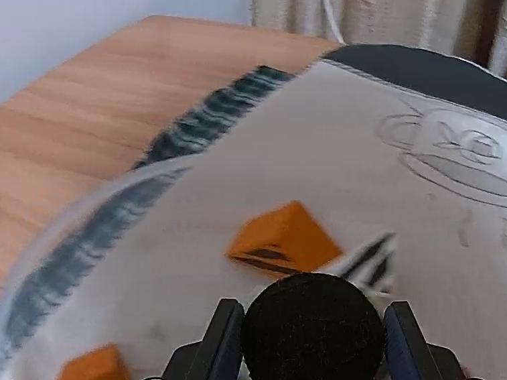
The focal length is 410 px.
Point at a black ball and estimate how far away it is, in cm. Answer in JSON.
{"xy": [312, 336], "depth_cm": 11.2}
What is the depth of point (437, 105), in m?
0.347
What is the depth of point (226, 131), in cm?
28.9
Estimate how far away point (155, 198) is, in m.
0.233
